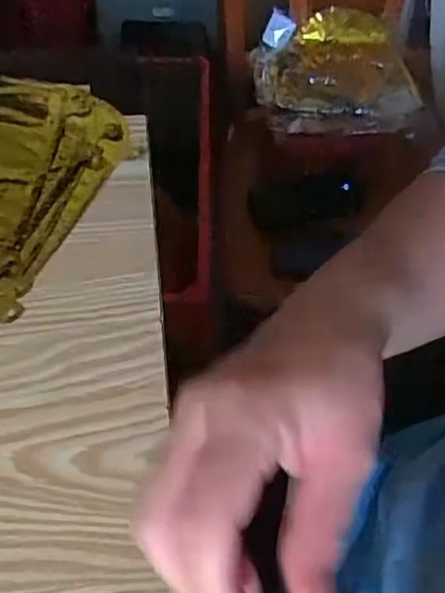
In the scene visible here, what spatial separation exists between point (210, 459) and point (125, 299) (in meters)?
0.21

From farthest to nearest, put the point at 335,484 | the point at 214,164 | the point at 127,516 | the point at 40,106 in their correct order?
the point at 214,164, the point at 40,106, the point at 127,516, the point at 335,484

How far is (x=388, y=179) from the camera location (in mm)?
934

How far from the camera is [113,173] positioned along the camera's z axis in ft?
1.49

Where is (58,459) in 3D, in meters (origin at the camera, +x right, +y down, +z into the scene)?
(-0.086, 0.086, 0.329)

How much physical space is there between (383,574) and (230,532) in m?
0.22

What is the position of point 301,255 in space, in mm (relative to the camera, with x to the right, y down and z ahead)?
(123, -62, 944)

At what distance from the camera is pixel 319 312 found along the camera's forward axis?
0.849 feet

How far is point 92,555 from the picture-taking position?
0.983 feet

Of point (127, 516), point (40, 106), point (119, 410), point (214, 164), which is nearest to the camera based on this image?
point (127, 516)

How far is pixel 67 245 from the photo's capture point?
41.4 cm

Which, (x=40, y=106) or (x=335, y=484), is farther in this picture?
(x=40, y=106)

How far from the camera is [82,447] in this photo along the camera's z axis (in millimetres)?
332

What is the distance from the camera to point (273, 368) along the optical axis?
0.21 m

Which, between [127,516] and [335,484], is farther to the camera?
[127,516]

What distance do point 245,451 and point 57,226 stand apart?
0.907 ft

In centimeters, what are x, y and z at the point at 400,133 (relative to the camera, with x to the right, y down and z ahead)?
(26.5, -24.1, 90.4)

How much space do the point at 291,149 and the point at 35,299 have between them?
1.949 ft

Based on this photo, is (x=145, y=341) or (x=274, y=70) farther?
(x=274, y=70)

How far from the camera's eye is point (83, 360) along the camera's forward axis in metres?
0.36

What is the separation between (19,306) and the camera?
1.265 ft

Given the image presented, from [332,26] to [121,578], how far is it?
0.92 meters

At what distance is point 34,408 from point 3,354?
4.2cm
